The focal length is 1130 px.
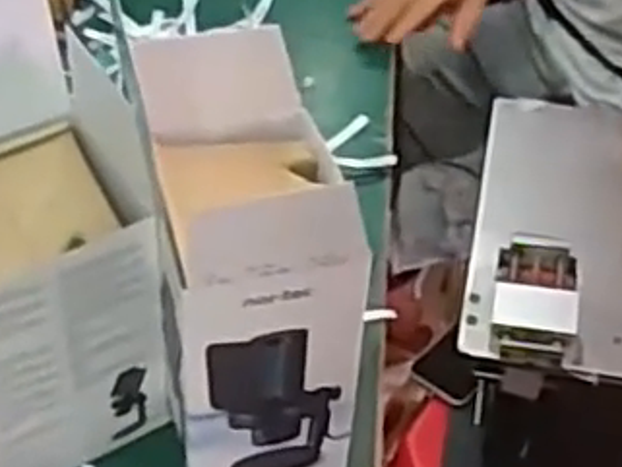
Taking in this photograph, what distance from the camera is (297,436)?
2.546 ft

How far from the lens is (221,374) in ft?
2.32

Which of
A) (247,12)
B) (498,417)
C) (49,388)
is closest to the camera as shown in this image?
(49,388)

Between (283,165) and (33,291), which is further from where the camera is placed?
(283,165)

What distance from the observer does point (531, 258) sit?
37.98 inches

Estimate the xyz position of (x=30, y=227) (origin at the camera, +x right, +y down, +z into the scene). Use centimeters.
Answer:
(-17.4, -0.4, 69.1)

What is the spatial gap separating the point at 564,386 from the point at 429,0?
1.436 feet

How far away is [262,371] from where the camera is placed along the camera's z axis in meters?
0.71

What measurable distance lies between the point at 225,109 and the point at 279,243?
15.6 centimetres

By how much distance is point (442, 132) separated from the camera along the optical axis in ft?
5.07

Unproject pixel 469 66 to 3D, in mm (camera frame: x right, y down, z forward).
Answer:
(212, -223, 1525)

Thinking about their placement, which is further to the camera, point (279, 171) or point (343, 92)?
point (343, 92)

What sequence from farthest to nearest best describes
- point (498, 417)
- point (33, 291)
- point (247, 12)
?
point (247, 12) > point (498, 417) > point (33, 291)

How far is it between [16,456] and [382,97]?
0.56m

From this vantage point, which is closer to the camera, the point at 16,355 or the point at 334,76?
the point at 16,355

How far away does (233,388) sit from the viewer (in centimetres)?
72.0

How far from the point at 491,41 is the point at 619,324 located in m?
0.66

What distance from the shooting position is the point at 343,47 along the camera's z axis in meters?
1.22

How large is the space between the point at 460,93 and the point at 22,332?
0.95 meters

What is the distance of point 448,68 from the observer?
1.51 meters

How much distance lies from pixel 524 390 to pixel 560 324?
128mm

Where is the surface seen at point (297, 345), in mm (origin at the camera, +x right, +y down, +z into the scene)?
(-9, 71, 708)

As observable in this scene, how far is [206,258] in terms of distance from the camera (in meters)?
0.63
